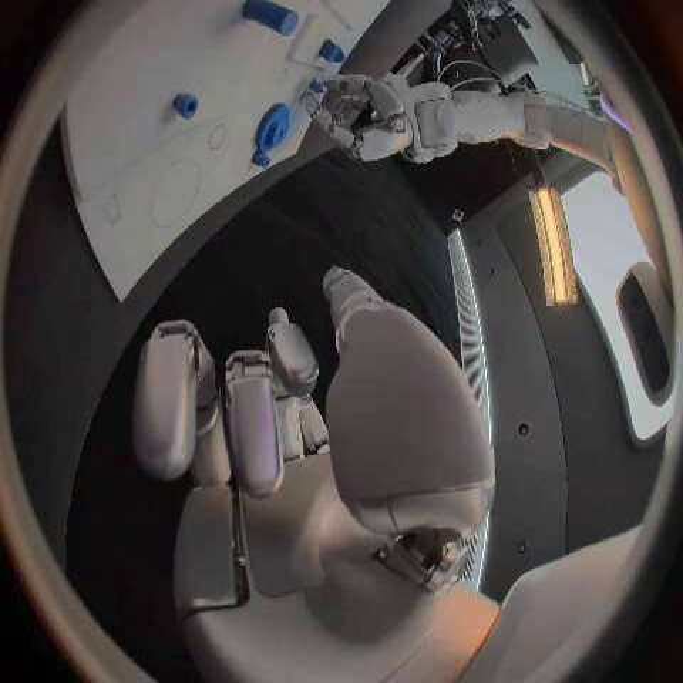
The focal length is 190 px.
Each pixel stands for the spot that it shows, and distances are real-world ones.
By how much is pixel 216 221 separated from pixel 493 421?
6.213 ft

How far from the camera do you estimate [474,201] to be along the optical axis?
80.06 inches

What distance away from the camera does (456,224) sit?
7.575ft

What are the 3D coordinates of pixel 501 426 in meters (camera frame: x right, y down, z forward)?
(1.311, 0.552, 1.142)

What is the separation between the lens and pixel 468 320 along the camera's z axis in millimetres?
1739

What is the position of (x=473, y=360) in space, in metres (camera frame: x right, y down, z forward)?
(1.286, 0.158, 1.551)

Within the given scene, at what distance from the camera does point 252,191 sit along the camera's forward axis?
1.053ft

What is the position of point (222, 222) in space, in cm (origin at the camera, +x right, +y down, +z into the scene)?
(-20.4, -16.7, 28.2)

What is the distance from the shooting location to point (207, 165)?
149 millimetres

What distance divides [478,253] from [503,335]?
100.8 cm

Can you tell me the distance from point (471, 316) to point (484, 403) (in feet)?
2.508

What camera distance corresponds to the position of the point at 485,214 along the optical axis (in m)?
1.971

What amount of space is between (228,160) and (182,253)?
12.8 cm

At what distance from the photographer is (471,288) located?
6.114 ft

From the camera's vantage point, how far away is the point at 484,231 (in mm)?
1929

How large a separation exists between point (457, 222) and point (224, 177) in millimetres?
3078

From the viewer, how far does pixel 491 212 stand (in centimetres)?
189.1
